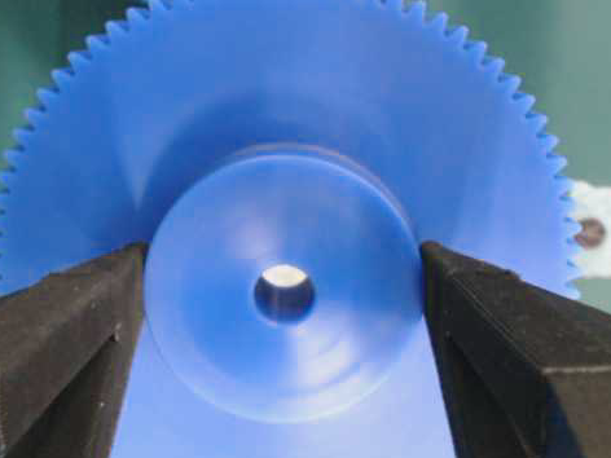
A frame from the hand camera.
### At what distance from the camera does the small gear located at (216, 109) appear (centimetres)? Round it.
Around 17 cm

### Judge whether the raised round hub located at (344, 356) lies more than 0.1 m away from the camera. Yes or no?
Yes

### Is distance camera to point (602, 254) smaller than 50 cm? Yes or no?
Yes

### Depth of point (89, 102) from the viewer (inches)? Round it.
Around 7 in

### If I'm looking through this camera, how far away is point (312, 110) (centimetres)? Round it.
Around 17 cm

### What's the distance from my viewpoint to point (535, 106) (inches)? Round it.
Around 11 in

